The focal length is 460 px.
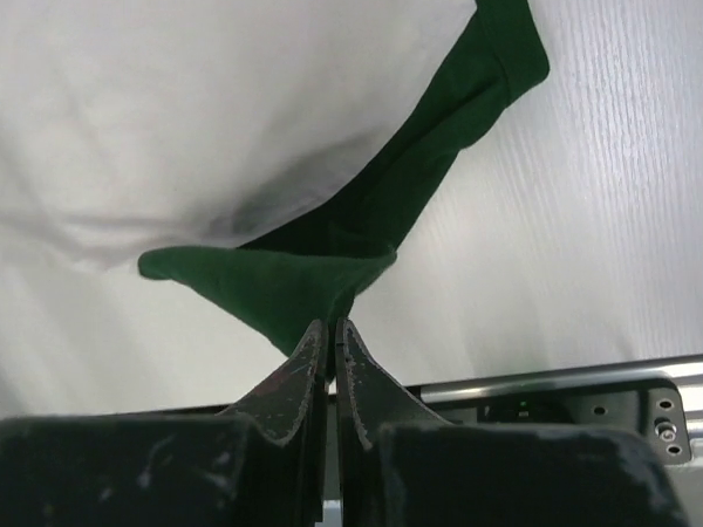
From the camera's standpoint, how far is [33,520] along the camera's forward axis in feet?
0.095

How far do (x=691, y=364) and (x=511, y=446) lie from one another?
34.5cm

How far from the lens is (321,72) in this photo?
283 mm

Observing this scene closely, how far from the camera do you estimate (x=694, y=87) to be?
23.7 cm

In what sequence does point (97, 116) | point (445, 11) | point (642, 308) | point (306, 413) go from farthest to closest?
point (97, 116) > point (642, 308) > point (445, 11) > point (306, 413)

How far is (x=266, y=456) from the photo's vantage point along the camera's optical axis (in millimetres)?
37

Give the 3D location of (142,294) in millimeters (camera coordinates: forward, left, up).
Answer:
(409, 188, -28)

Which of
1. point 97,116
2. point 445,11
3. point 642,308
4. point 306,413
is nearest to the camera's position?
point 306,413

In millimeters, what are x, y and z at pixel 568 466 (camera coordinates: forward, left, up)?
(32, -15, -14)

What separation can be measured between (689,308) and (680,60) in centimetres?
14.8

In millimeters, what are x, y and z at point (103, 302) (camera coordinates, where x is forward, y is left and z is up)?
(429, 235, -37)

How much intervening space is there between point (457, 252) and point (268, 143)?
0.486ft

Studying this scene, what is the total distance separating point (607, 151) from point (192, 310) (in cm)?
33.5

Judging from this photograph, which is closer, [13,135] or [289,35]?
[289,35]

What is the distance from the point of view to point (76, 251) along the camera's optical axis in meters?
0.409

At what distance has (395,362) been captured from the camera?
14.36 inches

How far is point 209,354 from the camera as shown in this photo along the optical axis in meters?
0.420

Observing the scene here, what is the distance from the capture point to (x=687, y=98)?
0.240m

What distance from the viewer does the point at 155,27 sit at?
30.0 cm

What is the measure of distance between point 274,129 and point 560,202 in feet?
0.618

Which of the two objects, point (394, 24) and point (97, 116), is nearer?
point (394, 24)

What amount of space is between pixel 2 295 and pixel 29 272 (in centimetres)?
6.2
